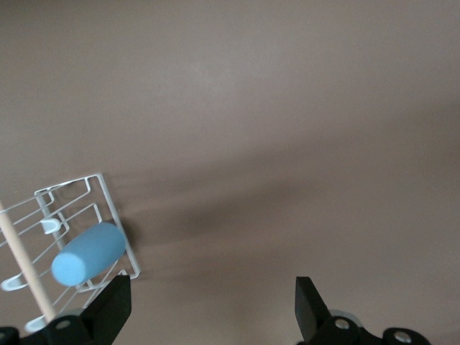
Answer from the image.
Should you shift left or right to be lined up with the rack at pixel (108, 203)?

left

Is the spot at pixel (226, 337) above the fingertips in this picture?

no

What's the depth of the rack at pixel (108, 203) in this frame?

54.4 cm

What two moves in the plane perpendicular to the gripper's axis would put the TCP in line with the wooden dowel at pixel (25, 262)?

left by 28.0 cm, down by 7.9 cm

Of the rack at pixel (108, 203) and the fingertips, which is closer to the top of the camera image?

the rack at pixel (108, 203)

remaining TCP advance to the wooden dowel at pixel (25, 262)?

21.6 cm

